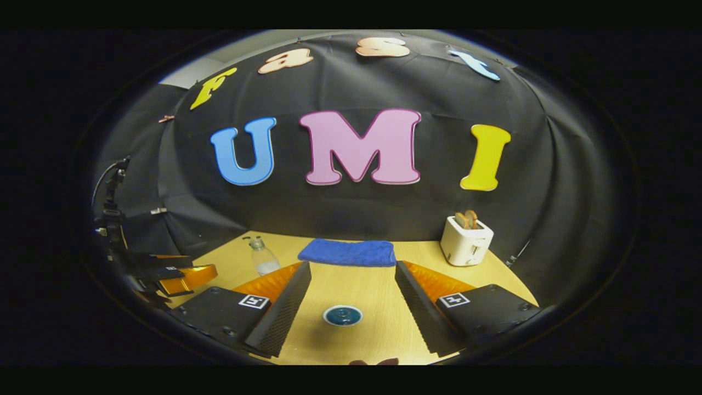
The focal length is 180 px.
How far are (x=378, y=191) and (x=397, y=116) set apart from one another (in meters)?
0.304

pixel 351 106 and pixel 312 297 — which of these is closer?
pixel 312 297

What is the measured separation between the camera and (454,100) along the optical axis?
446mm

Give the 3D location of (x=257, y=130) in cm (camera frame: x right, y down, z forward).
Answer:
(-37.1, -31.6, 55.9)

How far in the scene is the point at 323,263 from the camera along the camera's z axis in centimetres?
58.2

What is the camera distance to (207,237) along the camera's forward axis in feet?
2.141

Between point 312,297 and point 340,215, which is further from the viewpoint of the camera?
point 340,215

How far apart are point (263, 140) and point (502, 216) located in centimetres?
104.3

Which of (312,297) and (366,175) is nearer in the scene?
(312,297)

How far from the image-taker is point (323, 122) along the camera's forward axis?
0.540 m

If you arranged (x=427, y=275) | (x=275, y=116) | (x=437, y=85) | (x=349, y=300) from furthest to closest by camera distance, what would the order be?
(x=275, y=116), (x=437, y=85), (x=349, y=300), (x=427, y=275)

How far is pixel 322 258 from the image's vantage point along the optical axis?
1.942 ft

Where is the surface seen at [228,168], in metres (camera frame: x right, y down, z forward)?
(-0.530, -0.162, 0.603)

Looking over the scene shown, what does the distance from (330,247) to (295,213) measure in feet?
0.690

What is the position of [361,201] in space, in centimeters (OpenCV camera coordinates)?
(3.4, -0.2, 62.4)

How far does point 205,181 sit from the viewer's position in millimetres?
643

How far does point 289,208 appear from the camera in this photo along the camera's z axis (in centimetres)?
66.9

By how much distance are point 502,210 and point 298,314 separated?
2.765ft

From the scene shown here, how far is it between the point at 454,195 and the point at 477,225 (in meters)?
0.163

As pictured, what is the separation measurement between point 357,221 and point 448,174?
0.390m

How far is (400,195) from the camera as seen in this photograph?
59.9cm

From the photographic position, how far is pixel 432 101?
46.7 cm

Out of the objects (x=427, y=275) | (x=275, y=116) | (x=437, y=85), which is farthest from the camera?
(x=275, y=116)
